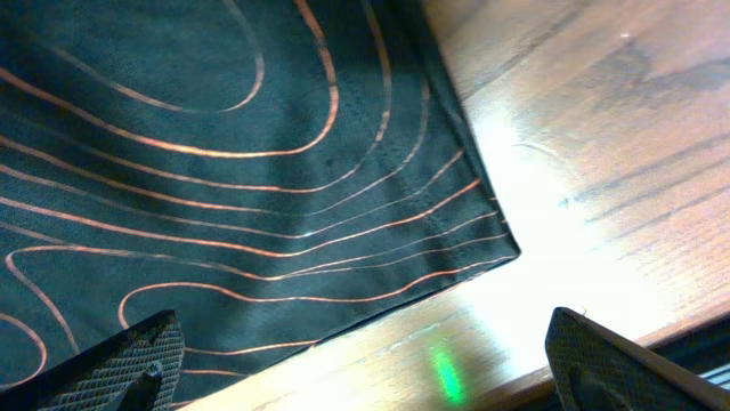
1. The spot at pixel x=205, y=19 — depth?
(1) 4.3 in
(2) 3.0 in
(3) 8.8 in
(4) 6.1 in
(2)
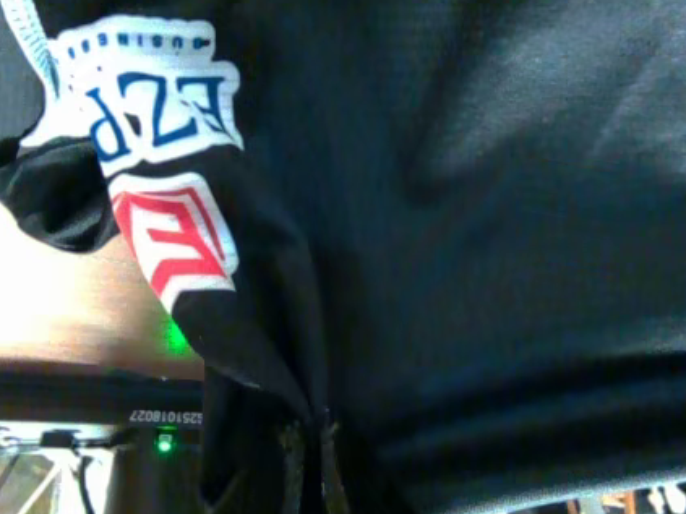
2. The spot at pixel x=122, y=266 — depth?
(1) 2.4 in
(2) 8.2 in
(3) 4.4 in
(2)
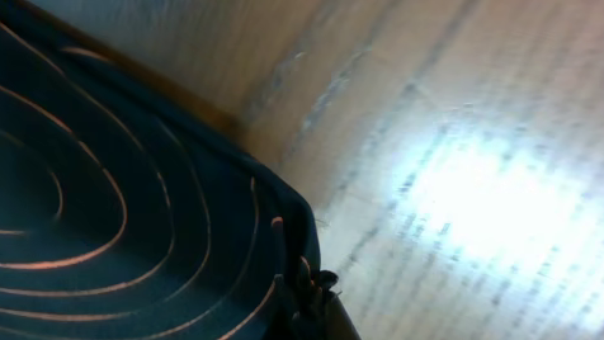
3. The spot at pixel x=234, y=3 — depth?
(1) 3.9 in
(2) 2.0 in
(1)
